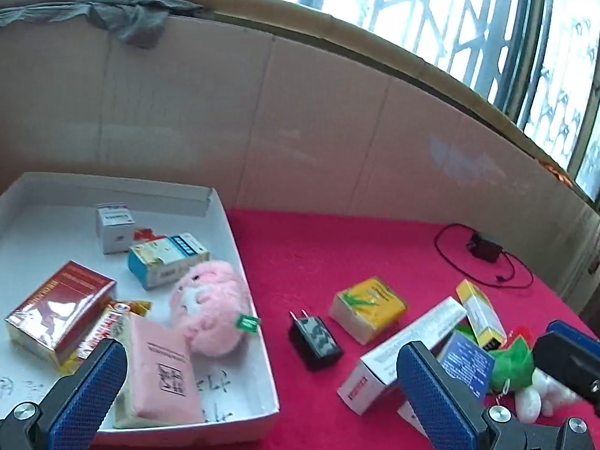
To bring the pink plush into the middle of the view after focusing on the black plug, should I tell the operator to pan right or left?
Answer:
left
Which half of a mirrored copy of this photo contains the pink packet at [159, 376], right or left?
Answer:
right
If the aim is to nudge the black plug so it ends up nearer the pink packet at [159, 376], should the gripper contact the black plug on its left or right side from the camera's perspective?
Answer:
right
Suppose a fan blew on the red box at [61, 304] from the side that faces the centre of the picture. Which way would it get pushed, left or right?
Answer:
left
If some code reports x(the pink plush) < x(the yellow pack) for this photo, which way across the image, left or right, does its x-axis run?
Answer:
right
